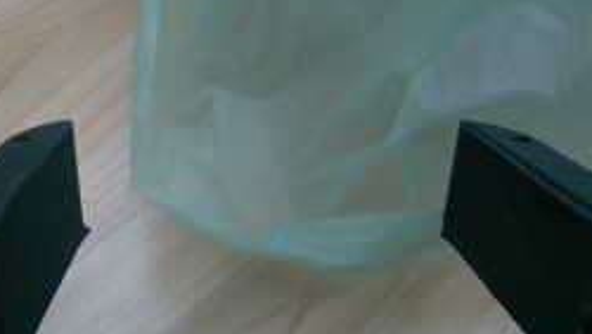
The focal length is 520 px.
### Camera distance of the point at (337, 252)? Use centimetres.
13.2 centimetres.

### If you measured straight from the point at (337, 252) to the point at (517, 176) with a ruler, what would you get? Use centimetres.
5.5 centimetres.

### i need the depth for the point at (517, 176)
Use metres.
0.087 metres.

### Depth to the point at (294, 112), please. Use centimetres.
16.6 centimetres.

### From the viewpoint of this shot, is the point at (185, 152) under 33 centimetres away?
Yes.

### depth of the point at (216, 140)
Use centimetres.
15.7 centimetres.

